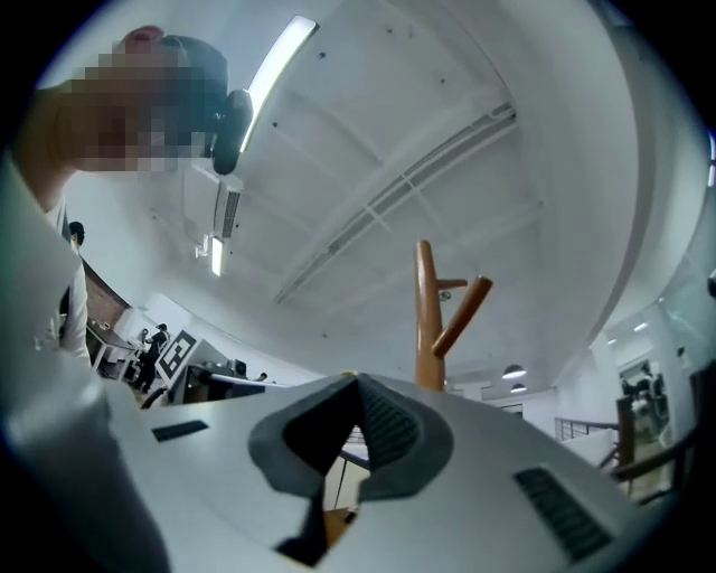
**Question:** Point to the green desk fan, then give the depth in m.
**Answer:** Green desk fan not found

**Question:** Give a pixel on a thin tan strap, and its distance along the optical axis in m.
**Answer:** Not found

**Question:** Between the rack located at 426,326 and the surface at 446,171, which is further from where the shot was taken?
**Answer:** The surface at 446,171

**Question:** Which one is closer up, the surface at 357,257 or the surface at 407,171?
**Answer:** The surface at 407,171

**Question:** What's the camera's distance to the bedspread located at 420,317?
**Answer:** Not visible

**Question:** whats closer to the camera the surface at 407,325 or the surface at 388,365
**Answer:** The surface at 407,325

